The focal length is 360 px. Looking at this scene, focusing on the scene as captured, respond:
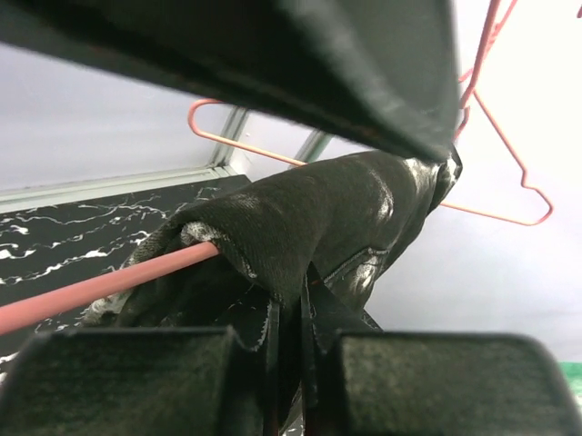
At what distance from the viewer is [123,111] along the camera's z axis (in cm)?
61.7

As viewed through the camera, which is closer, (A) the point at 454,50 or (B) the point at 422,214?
(A) the point at 454,50

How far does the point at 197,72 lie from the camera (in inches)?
1.65

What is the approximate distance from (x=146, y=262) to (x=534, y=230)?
0.577m

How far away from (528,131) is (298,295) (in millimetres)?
524

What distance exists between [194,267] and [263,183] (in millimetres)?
36

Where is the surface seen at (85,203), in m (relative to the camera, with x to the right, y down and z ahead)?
(-0.348, -0.031, 0.587)

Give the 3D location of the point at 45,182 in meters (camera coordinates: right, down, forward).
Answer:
(-0.438, -0.070, 0.617)

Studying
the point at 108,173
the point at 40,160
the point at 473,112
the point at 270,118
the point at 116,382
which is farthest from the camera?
the point at 270,118

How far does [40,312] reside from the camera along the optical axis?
0.064 metres

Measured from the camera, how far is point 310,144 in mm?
384

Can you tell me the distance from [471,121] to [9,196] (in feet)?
2.315

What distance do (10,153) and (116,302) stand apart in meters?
0.593

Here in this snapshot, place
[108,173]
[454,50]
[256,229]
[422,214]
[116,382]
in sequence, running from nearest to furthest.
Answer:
[116,382] < [454,50] < [256,229] < [422,214] < [108,173]

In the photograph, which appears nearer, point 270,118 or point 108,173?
point 108,173

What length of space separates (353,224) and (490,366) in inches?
4.90

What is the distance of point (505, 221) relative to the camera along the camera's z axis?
535 millimetres

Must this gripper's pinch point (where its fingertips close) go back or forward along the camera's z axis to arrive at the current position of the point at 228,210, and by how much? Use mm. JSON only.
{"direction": "back", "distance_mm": 49}

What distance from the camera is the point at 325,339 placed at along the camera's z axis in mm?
69

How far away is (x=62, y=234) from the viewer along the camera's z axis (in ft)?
1.731

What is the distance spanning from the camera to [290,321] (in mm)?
98

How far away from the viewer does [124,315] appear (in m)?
0.111

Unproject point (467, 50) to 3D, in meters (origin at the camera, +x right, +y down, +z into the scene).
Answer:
(0.241, -0.239, 0.490)

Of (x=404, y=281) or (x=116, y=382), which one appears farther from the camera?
(x=404, y=281)

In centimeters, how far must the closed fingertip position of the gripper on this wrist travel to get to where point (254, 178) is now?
72.4

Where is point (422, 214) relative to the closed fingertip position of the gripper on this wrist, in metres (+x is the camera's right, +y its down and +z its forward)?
(0.086, -0.024, 0.086)

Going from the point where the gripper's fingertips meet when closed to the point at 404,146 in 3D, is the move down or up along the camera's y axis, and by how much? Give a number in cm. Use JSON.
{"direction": "up", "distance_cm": 3.2}
